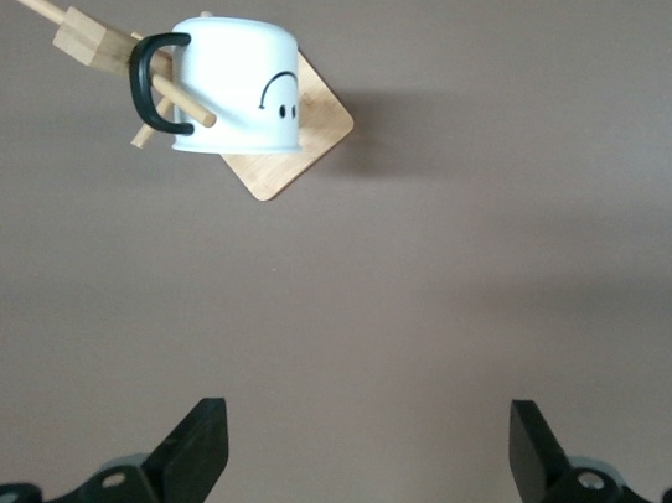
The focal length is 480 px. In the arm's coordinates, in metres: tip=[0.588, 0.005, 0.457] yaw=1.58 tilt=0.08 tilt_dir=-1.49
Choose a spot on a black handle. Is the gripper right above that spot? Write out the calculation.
Black handle: pixel (140, 58)
Spot straight below the gripper: (419, 258)
Offset right in the image ~ -0.159 m
Offset up in the image ~ 0.167 m
Image right, in the arm's axes = (cos(yaw), sin(yaw)) = (cos(1.58), sin(1.58)) = (-0.009, 1.000)
Image up, in the arm's axes = (-sin(yaw), cos(yaw)) = (-1.000, -0.009)
Move = offset right * image right + offset up * image up = -0.159 * (-0.009, 1.000) + 0.167 * (-1.000, -0.009) = (-0.166, -0.161) m
Target = tip + move = (0.588, 0.005) + (-0.166, -0.161) = (0.422, -0.156) m
Length of the move = sqrt((-0.166)**2 + (-0.161)**2) = 0.231 m
Lined up (within 0.02 m)? 0.231 >= 0.02, so no
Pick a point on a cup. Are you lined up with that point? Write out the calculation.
Cup: pixel (234, 65)
Spot straight below the gripper: (419, 258)
Offset right in the image ~ -0.105 m
Offset up in the image ~ 0.165 m
Image right, in the arm's axes = (cos(yaw), sin(yaw)) = (cos(1.58), sin(1.58)) = (-0.009, 1.000)
Image up, in the arm's axes = (-sin(yaw), cos(yaw)) = (-1.000, -0.009)
Move = offset right * image right + offset up * image up = -0.105 * (-0.009, 1.000) + 0.165 * (-1.000, -0.009) = (-0.164, -0.106) m
Target = tip + move = (0.588, 0.005) + (-0.164, -0.106) = (0.424, -0.101) m
Length of the move = sqrt((-0.164)**2 + (-0.106)**2) = 0.195 m
Lined up (within 0.02 m)? 0.195 >= 0.02, so no
